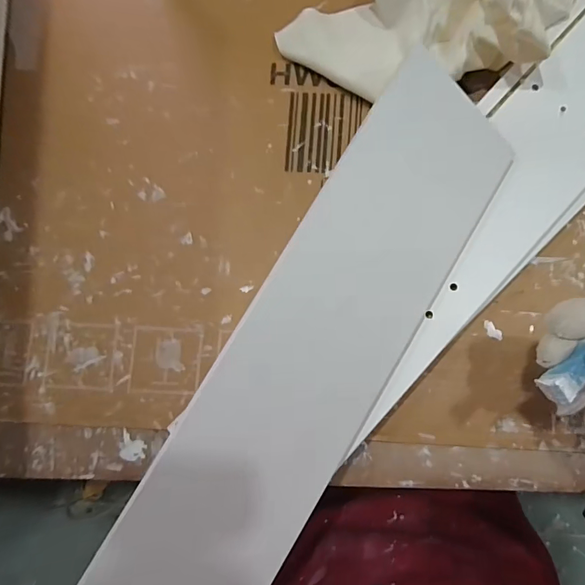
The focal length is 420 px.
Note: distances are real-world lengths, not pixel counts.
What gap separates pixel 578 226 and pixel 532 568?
1.027 ft

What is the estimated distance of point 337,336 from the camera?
0.30 metres

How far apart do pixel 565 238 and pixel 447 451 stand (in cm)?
22.1

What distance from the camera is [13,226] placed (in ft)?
1.47

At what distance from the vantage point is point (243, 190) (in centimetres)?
42.2

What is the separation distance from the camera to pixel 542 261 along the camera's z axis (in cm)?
35.3

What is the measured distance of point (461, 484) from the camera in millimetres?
323

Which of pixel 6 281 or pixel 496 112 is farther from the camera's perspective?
pixel 6 281

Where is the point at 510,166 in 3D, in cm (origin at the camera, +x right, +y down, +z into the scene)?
(19.2, -10.8, 35.5)

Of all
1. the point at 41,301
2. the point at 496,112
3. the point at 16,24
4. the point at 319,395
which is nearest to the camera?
the point at 319,395

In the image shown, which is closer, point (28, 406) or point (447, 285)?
point (447, 285)

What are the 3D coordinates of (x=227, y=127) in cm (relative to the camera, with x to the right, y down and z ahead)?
(-5.5, -15.4, 44.2)

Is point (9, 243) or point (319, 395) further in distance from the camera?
point (9, 243)

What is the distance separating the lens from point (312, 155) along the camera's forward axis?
16.47 inches

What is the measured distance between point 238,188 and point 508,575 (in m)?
0.42

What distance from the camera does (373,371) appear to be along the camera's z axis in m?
0.31

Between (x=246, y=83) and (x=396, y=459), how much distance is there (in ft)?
1.26

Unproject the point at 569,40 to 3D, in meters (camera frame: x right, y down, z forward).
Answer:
(0.254, -0.227, 0.377)

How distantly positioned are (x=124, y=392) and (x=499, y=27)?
44.8 centimetres

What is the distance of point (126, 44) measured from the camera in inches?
18.96

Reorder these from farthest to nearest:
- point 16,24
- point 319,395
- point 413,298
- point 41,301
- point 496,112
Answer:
point 16,24
point 41,301
point 496,112
point 413,298
point 319,395

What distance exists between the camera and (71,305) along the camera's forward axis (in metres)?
0.42

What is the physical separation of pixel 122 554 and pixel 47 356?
20.8 centimetres
